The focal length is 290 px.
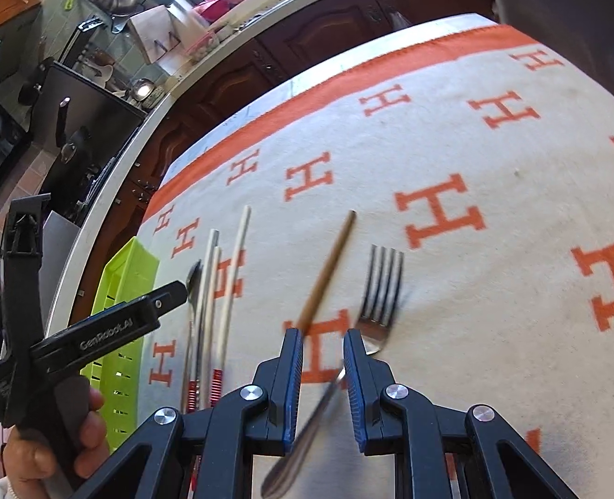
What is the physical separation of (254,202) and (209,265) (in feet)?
0.240

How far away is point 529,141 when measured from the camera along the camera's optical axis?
0.449 feet

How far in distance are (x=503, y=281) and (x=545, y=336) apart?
0.035m

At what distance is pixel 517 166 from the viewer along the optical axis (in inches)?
5.34

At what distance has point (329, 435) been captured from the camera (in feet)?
0.408

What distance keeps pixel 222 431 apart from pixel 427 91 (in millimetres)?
280

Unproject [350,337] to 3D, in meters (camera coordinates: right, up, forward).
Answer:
(0.017, -0.036, 0.111)

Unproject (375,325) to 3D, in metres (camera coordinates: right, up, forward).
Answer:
(0.035, -0.039, 0.142)

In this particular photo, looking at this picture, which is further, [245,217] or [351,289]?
[245,217]

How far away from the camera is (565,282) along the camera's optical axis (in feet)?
0.307

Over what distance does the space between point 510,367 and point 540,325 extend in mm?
24

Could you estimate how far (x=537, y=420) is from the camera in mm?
74

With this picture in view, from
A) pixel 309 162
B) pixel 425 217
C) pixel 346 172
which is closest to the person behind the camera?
pixel 425 217

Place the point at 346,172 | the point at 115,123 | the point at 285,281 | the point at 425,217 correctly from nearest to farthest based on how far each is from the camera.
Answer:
1. the point at 425,217
2. the point at 285,281
3. the point at 346,172
4. the point at 115,123

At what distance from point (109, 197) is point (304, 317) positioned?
1.959 ft

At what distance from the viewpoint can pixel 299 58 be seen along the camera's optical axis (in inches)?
29.22

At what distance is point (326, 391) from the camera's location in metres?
0.138

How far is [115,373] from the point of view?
8.88 inches

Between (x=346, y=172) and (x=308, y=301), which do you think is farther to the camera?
(x=346, y=172)

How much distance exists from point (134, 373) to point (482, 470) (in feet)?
1.049

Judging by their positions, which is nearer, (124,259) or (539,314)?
(539,314)

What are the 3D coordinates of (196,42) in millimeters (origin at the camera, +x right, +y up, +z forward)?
(-513, 948, 970)

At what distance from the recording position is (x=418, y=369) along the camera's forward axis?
0.390 ft
